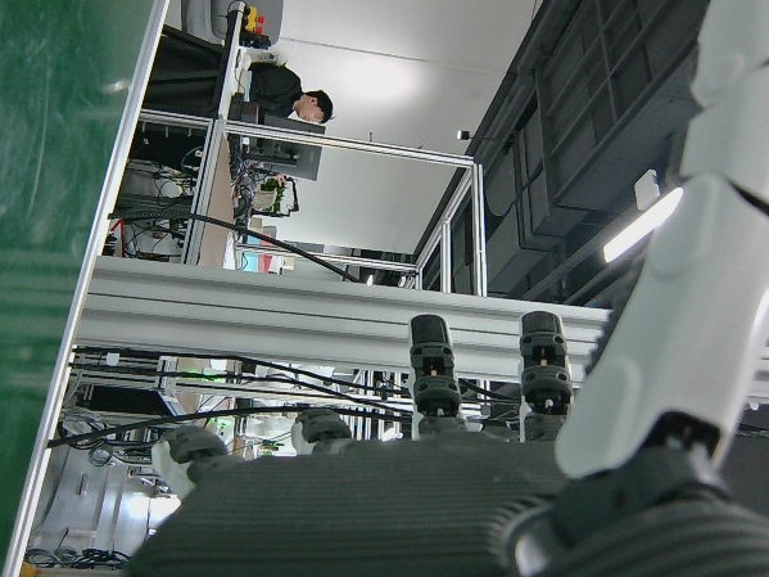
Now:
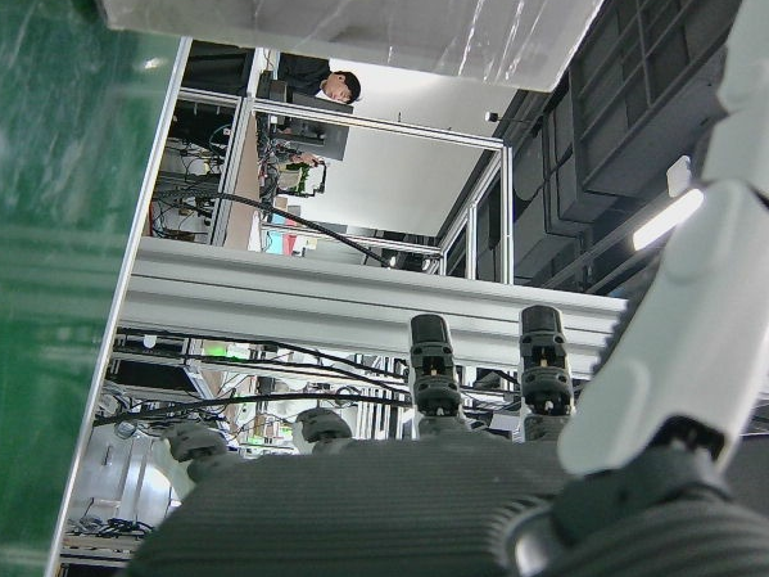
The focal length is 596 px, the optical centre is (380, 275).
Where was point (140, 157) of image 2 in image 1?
[100, 176]
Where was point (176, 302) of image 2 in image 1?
[138, 320]
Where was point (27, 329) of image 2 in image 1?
out of view
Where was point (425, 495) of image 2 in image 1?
on the gripper
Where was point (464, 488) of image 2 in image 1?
on the gripper
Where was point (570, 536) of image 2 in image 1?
on the gripper
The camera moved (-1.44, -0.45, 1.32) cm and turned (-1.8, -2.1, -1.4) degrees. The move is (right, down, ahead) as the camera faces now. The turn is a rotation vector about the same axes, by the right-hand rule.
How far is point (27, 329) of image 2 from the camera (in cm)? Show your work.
In image 1: out of view, so can't triangulate
Depth by eye: about 19.2 cm
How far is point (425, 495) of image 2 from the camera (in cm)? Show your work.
In image 1: it moves with the camera, so can't triangulate
Depth by eye: about 10.9 cm
